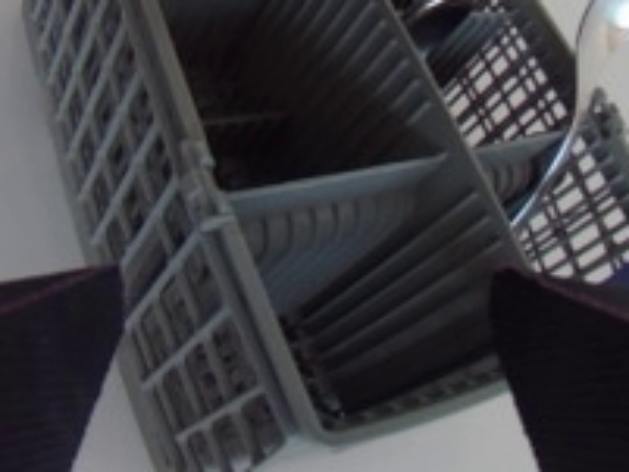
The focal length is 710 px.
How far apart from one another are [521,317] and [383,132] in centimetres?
12.3

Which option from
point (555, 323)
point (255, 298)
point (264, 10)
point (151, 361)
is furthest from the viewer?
point (264, 10)

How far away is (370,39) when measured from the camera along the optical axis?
21.2 cm

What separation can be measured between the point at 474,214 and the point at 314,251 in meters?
0.044

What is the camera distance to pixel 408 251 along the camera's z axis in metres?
0.206

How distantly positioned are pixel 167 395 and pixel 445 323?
0.262ft

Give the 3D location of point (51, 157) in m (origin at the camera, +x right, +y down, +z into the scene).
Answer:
(-0.101, -0.027, 0.259)

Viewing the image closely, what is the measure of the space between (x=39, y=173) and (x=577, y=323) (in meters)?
0.221

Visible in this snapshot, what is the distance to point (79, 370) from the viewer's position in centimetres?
9.6

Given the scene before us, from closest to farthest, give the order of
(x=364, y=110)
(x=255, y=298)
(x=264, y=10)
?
(x=255, y=298)
(x=364, y=110)
(x=264, y=10)

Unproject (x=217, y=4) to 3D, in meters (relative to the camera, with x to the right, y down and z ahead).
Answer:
(-0.035, -0.081, 0.242)

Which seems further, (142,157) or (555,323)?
(142,157)

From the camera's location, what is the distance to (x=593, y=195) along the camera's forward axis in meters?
0.232

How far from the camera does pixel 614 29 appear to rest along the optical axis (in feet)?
0.704

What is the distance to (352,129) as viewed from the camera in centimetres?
22.5

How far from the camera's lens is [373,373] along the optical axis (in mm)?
224

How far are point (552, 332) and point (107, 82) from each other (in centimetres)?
14.3

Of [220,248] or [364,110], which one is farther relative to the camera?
[364,110]

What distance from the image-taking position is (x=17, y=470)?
0.257ft

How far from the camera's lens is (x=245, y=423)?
0.495 feet

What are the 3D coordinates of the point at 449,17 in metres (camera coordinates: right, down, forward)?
(0.047, -0.075, 0.236)

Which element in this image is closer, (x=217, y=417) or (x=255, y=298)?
(x=255, y=298)

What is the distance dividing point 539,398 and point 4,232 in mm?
203
